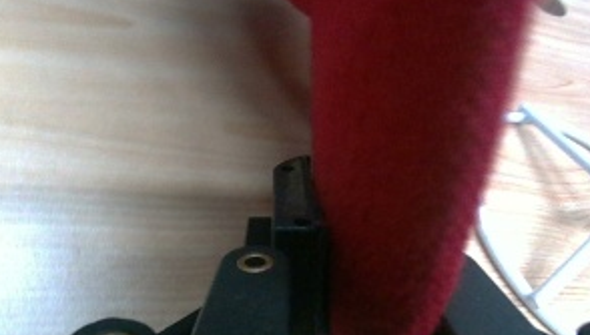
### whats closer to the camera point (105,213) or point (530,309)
point (105,213)

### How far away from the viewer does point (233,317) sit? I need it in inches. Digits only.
2.4

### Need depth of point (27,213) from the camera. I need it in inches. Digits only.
4.8

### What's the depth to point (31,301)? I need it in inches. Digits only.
4.4

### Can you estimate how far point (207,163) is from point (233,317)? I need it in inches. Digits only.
3.9

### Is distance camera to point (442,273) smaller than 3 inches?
Yes.

